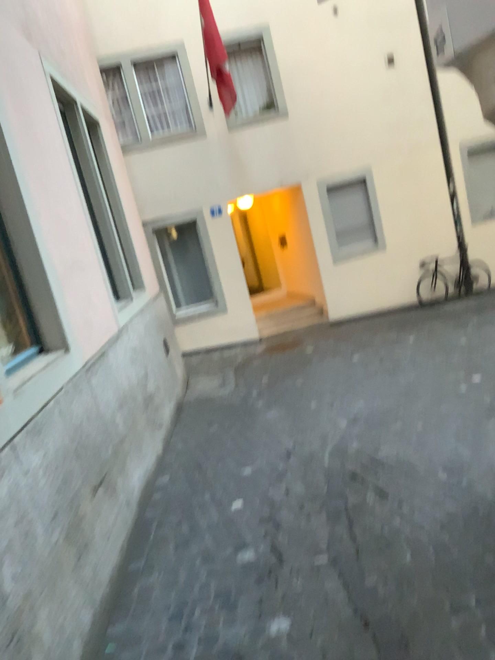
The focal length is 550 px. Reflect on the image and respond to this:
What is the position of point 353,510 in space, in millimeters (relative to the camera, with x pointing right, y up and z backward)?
(662, -1162, -3412)

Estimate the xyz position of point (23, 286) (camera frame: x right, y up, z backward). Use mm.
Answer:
(-1288, 211, -3182)

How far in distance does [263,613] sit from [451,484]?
1.54 m

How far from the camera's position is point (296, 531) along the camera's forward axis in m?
3.32

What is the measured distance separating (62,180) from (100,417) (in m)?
1.84

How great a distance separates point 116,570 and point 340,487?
1.58 meters

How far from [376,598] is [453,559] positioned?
446 mm

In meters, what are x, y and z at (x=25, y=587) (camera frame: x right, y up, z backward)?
(-0.82, -0.99, -2.06)

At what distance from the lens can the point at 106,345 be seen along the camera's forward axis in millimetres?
4137

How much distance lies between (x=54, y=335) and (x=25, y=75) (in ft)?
5.74

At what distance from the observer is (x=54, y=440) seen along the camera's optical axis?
8.76 feet

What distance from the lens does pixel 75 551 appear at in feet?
8.44

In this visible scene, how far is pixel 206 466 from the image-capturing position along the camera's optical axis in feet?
15.7

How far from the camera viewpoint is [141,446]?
4.57 meters

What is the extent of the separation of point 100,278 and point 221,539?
245 centimetres

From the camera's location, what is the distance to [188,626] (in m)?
2.55

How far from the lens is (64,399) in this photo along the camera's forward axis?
2951 mm

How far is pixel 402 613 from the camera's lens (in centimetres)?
233
